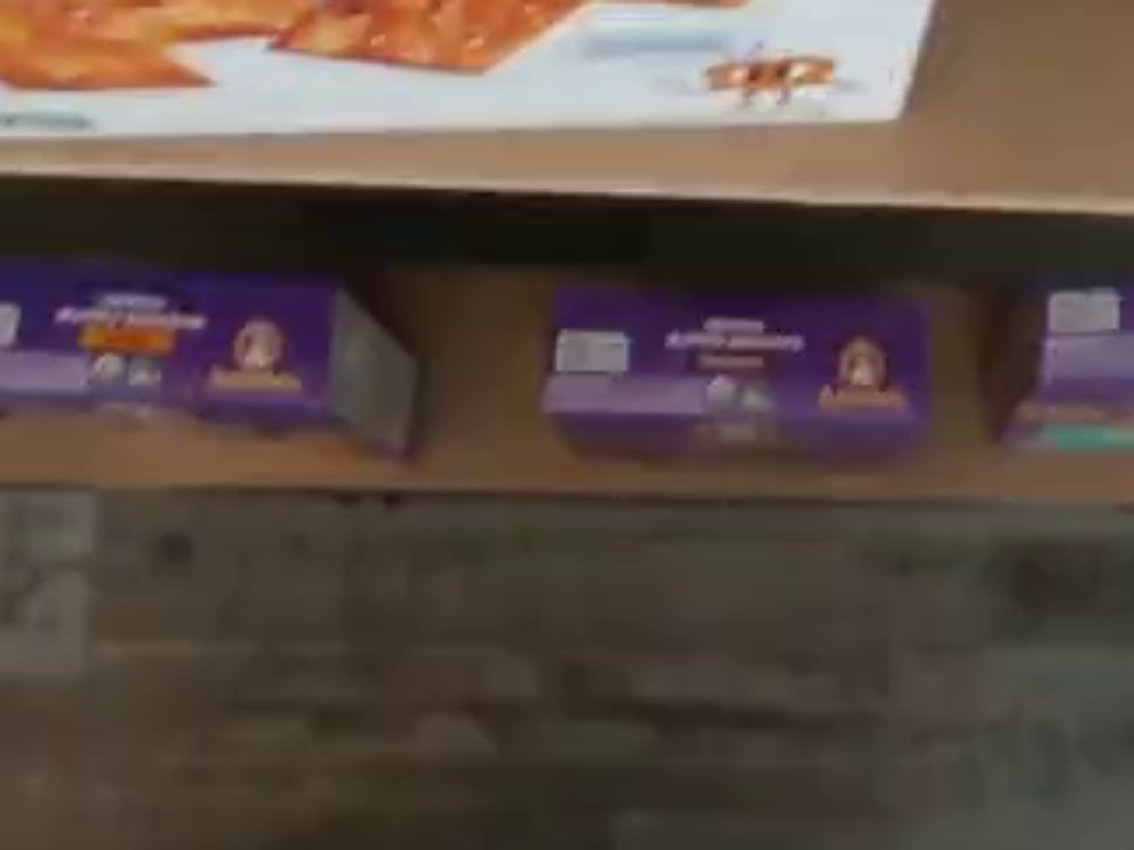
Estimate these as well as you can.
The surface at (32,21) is 6.2cm above the shelf.
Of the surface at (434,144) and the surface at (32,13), the surface at (32,13) is higher.
